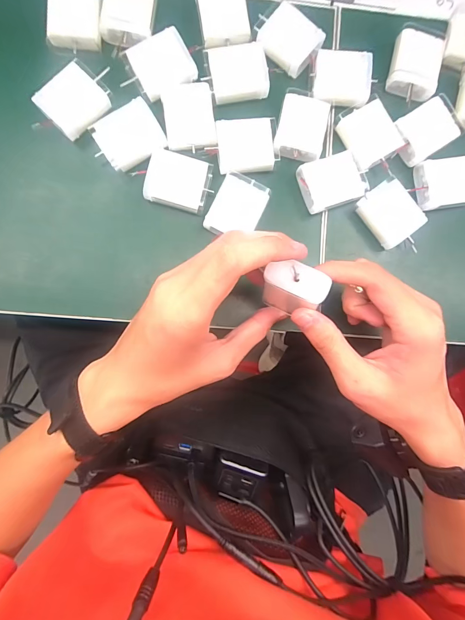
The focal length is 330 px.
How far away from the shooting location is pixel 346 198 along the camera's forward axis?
0.28 metres

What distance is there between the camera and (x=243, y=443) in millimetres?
365

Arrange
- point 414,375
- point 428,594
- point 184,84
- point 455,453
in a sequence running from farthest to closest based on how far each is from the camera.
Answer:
point 428,594 > point 184,84 > point 455,453 > point 414,375

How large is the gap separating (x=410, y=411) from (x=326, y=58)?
29.9cm

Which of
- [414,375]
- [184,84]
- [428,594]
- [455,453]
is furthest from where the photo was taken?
[428,594]

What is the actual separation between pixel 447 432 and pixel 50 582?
1.029 ft

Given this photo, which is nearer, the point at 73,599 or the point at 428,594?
the point at 73,599

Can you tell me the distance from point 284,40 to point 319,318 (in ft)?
0.80

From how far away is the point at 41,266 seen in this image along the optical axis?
0.925 feet

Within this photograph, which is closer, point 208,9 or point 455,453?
point 455,453

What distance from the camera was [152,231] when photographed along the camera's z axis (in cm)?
28.6

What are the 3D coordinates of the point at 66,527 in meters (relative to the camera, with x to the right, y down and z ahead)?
(-0.148, 0.193, 0.292)

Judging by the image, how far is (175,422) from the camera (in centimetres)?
38.0

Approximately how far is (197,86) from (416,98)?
19.9cm

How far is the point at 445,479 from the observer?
9.60 inches

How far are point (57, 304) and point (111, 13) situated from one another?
0.25 meters

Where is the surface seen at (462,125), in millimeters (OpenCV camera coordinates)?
(201, -162, 288)

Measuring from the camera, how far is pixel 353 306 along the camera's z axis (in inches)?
9.04

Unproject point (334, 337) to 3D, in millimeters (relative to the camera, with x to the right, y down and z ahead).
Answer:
(68, 18, 218)

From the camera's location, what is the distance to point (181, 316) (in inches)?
7.08

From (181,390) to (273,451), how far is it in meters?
0.20

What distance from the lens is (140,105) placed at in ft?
0.89

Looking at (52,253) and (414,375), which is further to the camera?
(52,253)
